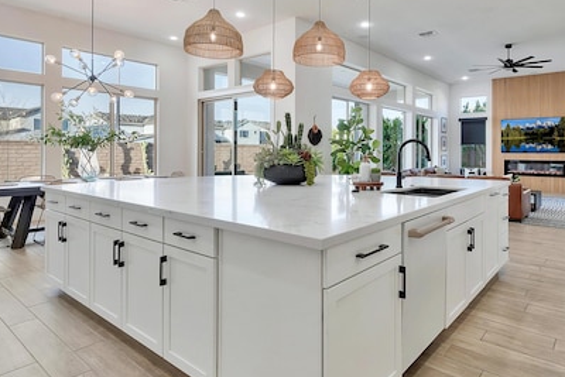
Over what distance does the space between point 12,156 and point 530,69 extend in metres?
11.7

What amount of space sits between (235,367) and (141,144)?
660cm

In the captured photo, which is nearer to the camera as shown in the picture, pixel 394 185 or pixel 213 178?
pixel 394 185

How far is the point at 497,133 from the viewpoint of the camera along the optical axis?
10.1 metres

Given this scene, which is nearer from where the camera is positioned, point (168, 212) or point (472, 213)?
point (168, 212)

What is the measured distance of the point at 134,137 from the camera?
20.8ft

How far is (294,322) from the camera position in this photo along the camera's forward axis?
1323 millimetres

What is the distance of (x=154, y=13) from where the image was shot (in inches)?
223

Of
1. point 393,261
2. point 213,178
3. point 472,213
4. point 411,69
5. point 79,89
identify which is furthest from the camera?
point 411,69

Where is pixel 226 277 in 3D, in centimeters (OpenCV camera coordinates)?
(-22, 36, 155)

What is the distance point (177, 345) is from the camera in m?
1.84

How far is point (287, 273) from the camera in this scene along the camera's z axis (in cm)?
132

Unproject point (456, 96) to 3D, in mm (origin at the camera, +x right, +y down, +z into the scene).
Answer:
(5808, -3050, 10897)

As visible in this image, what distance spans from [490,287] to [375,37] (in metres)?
5.20

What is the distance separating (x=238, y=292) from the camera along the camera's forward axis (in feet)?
4.97

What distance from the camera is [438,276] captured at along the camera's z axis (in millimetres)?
1925

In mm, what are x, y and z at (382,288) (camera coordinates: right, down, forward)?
(424, 412, 1495)

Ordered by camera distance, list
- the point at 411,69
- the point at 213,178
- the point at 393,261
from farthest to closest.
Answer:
1. the point at 411,69
2. the point at 213,178
3. the point at 393,261

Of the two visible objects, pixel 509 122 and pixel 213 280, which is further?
pixel 509 122

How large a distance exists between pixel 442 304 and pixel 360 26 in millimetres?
5229

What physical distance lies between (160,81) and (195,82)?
2.22 feet

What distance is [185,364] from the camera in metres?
1.81

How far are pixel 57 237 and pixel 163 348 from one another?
5.01 ft
